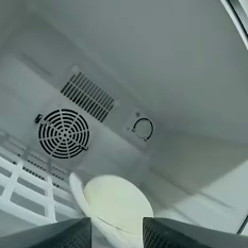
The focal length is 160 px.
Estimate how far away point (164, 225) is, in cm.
8.3
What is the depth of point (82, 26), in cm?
19.0
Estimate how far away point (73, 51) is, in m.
0.24
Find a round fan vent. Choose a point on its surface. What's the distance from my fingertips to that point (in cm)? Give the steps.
Where the fingertips would meet: at (130, 211), depth ≈ 11.0 cm
Round fan vent: at (63, 132), depth ≈ 24.8 cm
Forward = object depth - fingertip depth = 24.8 - 11.0 = 13.8 cm
Right of the fingertips ≈ -9.7 cm
Down from the fingertips ≈ -6.1 cm
Straight-line distance = √(forward² + right² + down²) = √(13.8² + (-9.7)² + (-6.1)²) = 17.9 cm
